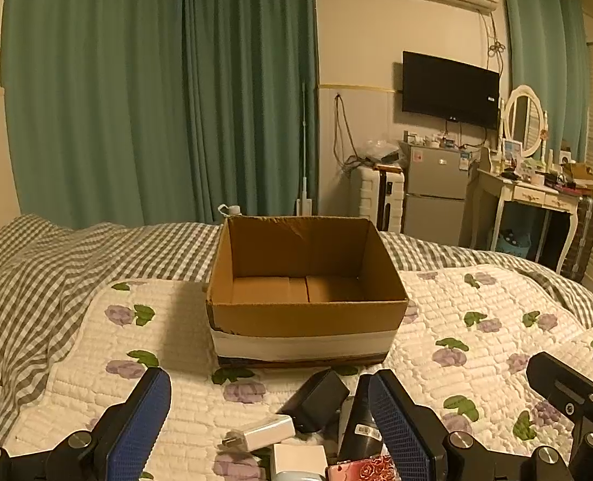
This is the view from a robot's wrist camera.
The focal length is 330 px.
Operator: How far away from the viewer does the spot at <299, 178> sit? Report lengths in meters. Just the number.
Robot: 2.374
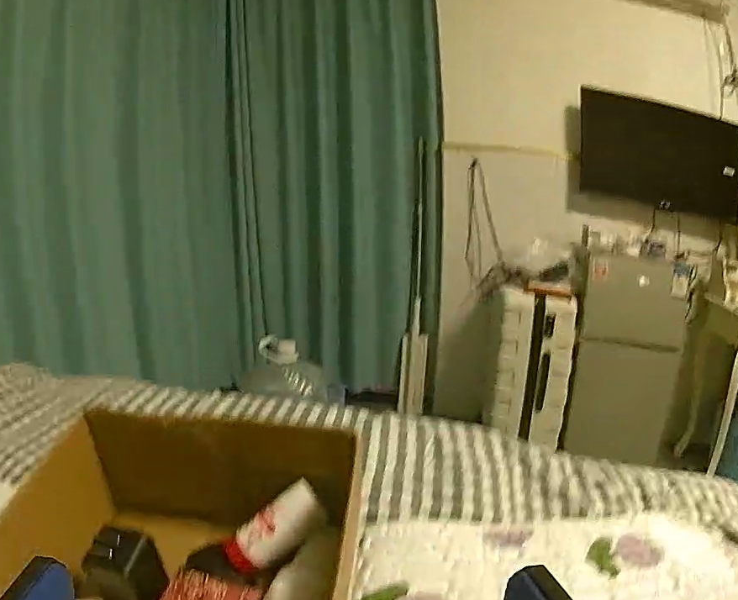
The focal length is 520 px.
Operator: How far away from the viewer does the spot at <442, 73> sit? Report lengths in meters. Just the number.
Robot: 2.040
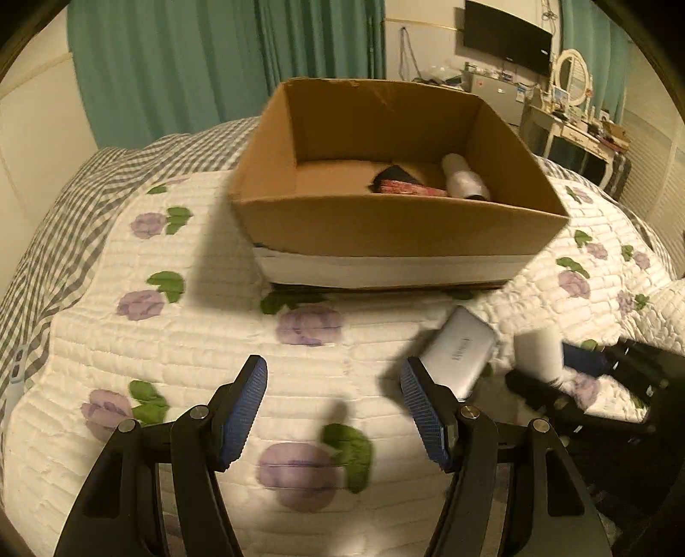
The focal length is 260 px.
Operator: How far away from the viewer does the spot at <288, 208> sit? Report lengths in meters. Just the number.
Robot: 0.123
